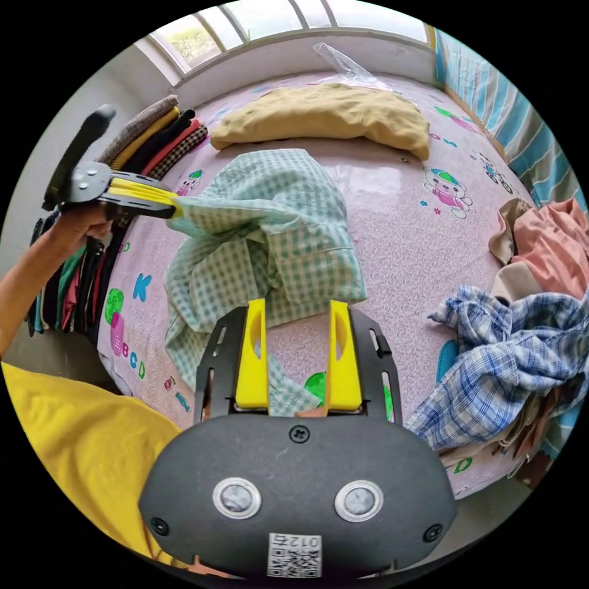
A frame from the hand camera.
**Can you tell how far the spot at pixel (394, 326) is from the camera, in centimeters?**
22.4 centimeters

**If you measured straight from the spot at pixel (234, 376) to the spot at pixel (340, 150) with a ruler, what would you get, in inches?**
18.8 inches

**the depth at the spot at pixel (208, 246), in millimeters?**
239 millimeters

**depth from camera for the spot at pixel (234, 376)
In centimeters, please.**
6.8 centimeters

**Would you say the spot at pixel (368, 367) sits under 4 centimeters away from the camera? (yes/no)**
no

